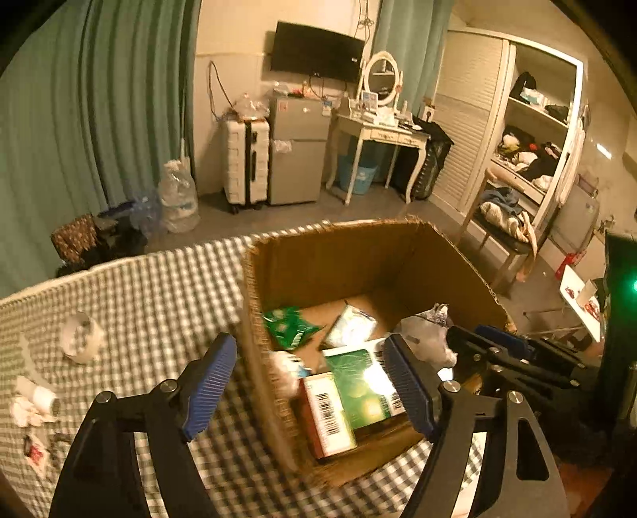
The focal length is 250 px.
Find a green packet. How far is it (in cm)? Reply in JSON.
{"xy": [289, 325], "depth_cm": 30.4}
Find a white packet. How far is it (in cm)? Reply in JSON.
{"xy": [350, 325], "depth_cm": 32.2}
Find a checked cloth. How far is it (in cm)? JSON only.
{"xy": [167, 287], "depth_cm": 35.8}
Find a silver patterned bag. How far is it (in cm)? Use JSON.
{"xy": [428, 337], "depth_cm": 19.9}
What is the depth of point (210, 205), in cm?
164.7
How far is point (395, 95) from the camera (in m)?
1.617
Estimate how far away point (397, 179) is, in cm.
215.0
